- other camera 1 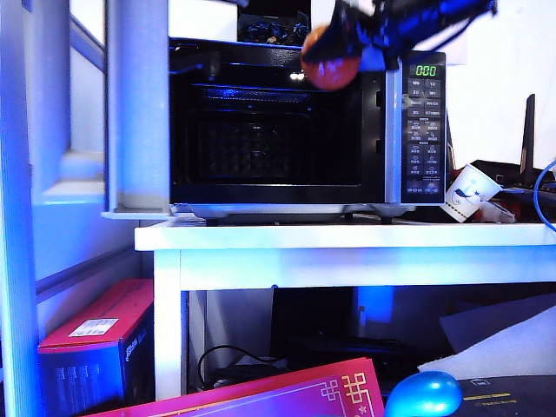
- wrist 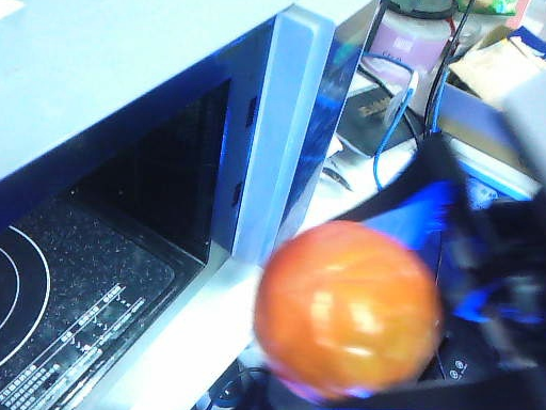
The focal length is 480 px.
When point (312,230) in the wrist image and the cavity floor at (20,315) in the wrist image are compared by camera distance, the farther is the cavity floor at (20,315) in the wrist image.
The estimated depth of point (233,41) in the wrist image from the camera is 25.1 cm.
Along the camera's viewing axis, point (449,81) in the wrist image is 69.2 cm out.
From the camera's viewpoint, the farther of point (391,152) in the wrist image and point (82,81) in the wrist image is point (391,152) in the wrist image.
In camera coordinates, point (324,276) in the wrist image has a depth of 18.4 cm.
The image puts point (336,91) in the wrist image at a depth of 36.0 cm.
